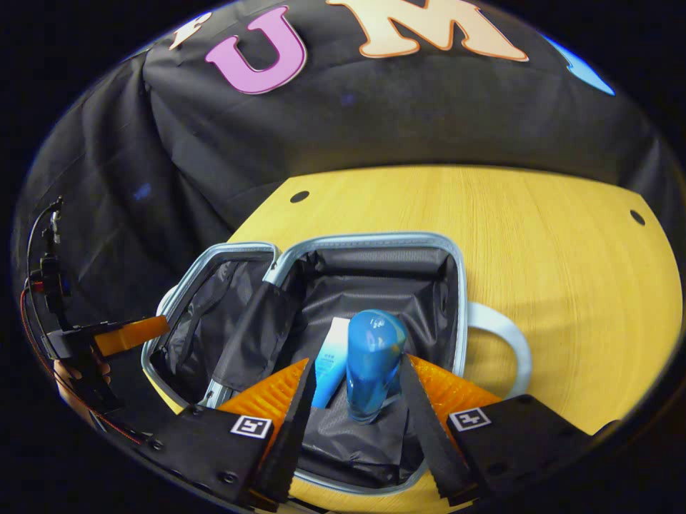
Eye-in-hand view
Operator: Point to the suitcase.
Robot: [368, 246]
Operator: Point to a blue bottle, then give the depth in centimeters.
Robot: [373, 364], 11.7 cm
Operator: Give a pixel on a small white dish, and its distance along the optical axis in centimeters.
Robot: Not found.
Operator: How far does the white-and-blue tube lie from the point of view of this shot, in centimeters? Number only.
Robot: 24.1
